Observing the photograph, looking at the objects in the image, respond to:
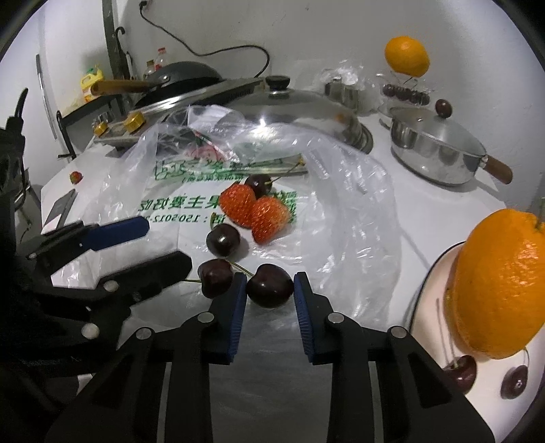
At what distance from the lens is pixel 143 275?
85mm

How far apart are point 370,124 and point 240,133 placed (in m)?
0.308

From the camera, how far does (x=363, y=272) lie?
10.1cm

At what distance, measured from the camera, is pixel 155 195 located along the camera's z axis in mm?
246

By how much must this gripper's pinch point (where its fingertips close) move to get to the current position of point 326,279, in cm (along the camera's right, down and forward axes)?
(3.8, 0.2, 0.6)

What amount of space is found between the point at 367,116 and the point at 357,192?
15.66 inches

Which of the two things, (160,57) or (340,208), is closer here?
(340,208)

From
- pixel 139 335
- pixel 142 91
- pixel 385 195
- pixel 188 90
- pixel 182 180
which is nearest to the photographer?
pixel 139 335

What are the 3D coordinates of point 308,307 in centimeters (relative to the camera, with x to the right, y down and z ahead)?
(1.7, 3.7, 8.6)

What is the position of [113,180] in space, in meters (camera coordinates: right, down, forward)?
(-0.165, -0.045, 0.173)

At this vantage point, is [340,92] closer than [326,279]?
No

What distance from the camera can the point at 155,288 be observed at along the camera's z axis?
0.087m

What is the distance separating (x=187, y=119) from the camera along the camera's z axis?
24.2 cm

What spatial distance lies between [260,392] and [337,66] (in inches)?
20.77

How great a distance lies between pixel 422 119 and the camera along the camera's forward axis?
200mm

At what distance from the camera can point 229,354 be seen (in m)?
0.063

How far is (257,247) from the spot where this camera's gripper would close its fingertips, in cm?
4.7

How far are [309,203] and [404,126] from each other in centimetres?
17.4

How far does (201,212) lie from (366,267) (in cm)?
16.9

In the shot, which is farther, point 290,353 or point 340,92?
point 340,92

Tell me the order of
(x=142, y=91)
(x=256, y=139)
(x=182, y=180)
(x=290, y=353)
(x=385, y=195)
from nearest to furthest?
(x=290, y=353) → (x=385, y=195) → (x=256, y=139) → (x=182, y=180) → (x=142, y=91)

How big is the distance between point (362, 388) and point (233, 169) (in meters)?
0.244

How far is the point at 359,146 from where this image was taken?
0.283 metres

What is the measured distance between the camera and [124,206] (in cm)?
18.1

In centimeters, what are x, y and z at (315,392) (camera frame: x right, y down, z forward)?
(2.7, 9.8, 9.0)

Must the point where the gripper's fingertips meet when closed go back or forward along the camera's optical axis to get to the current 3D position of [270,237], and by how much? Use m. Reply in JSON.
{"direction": "forward", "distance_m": 0.040}

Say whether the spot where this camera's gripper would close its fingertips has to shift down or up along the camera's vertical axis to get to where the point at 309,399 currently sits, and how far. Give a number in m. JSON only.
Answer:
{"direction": "down", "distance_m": 0.065}
